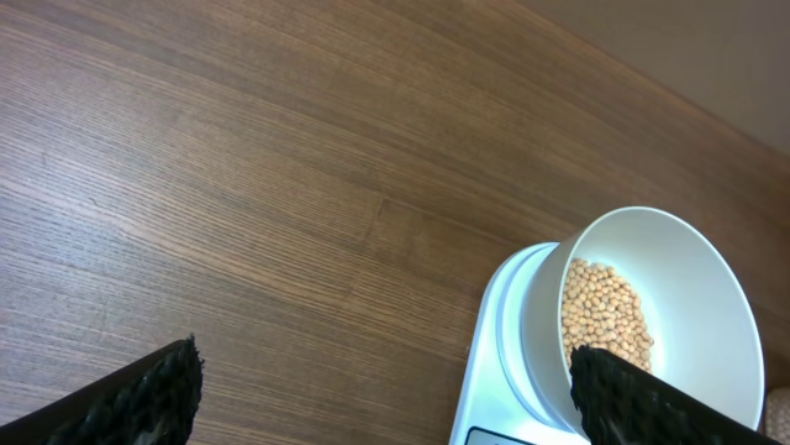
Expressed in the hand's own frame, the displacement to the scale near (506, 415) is 8 cm right, 18 cm down and 13 cm forward.
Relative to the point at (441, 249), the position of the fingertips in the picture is lower.
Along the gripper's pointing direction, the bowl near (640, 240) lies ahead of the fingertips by 19 cm.
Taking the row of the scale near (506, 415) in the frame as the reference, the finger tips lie above it.
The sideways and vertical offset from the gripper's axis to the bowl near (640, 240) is 18 cm right and 7 cm down.
